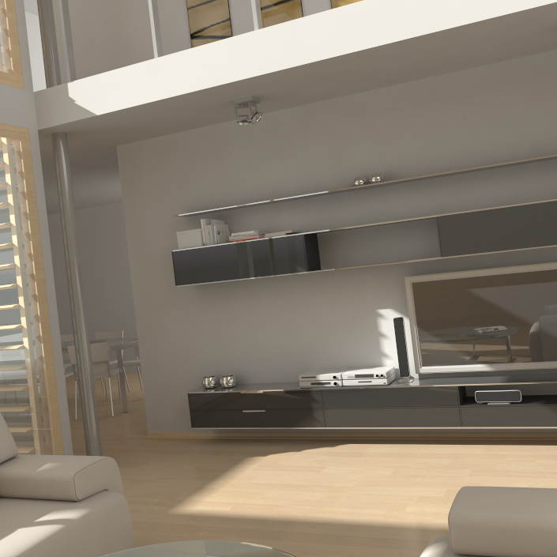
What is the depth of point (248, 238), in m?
5.74
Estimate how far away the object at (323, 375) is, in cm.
551.4
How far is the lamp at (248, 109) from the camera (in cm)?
525.8
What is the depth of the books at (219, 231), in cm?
588.6
